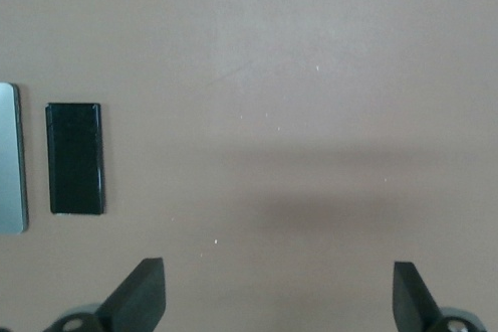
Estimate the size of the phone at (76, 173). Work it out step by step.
True span ≈ 15.5 cm
Edge pixels: (73, 103), (78, 213)
Apparent span = √((78 − 73)² + (213 − 103)²) = 110 px
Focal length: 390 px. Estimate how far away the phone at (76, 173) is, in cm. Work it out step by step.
Distance = focal length × true span ÷ apparent span = 390 × 15.5 ÷ 110 = 55.0 cm
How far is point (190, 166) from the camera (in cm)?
54.1
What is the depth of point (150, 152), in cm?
53.9
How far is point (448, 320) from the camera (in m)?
0.108
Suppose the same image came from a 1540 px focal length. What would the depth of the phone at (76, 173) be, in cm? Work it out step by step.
Distance = focal length × true span ÷ apparent span = 1540 × 15.5 ÷ 110 = 217.0 cm
